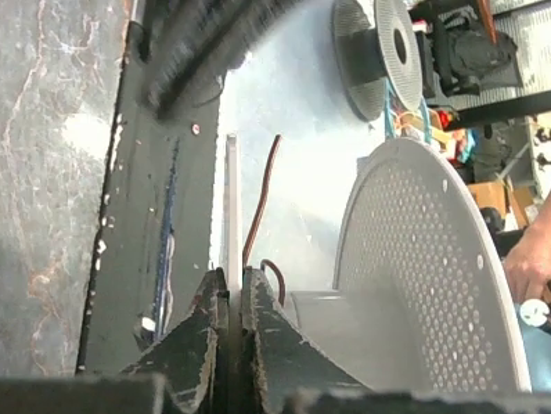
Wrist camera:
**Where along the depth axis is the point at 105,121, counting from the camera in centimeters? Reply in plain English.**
Its depth is about 35.9 cm.

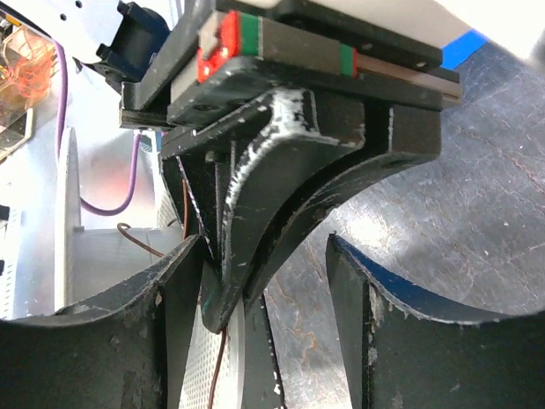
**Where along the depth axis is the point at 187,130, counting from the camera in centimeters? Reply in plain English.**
Its depth is about 11.5 cm.

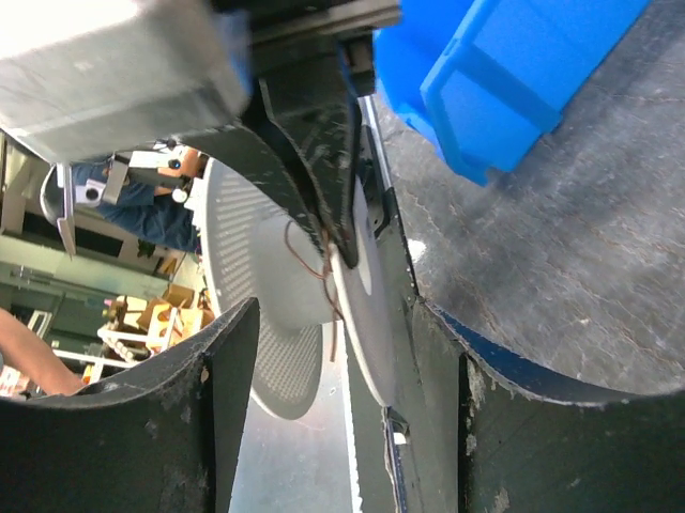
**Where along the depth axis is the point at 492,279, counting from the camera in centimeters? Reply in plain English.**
Its depth is about 32.3 cm.

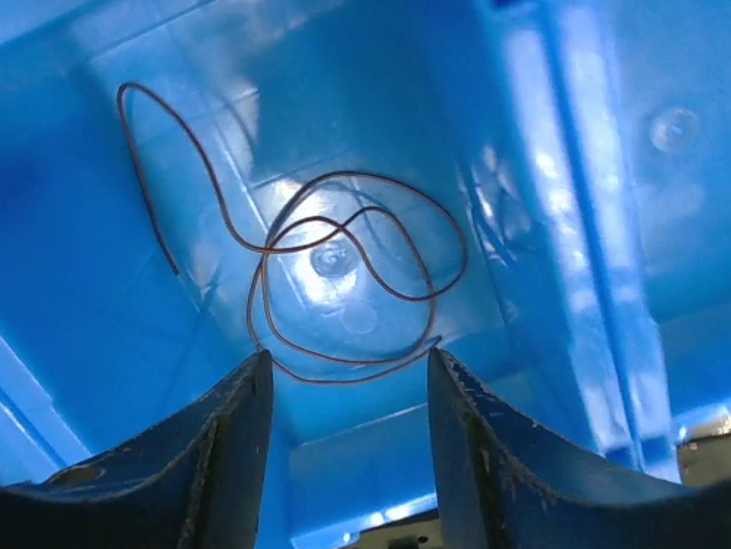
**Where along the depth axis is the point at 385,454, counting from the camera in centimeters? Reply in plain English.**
Its depth is about 27.6 cm.

